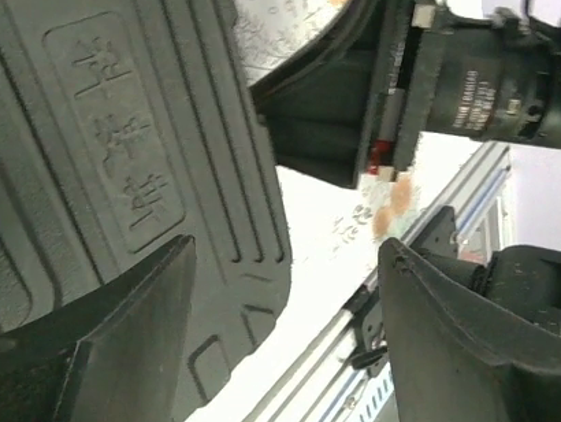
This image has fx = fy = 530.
how far away is point (x=186, y=273) from the camera in this shot
Report lengths in centimetres.
approx. 14 cm
Given point (x=18, y=363) and point (x=305, y=76), return the one farther from the camera.
point (x=305, y=76)
How far is point (x=297, y=234) from me, looking through this camera? Report lengths in centimetres.
approx. 38 cm
Point (x=526, y=134) from point (x=223, y=103), distance? Report lengths in centimetres.
approx. 15 cm
